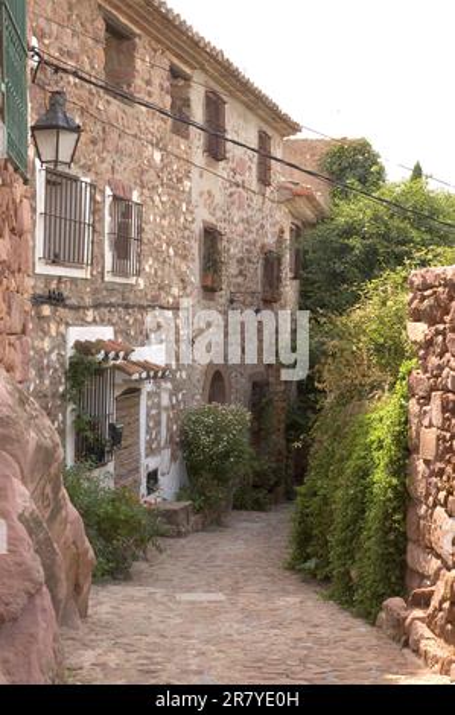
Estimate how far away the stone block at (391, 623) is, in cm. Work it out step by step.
Edges: (400, 597), (397, 643)
Physical size ~ 34.5 cm
Apparent size = sqrt((400 - 397)**2 + (643 - 597)**2) = 46 px
Focal length ~ 940 px
Distance = focal length * physical size / apparent size = 940 * 34.5 / 46 = 705.0 cm
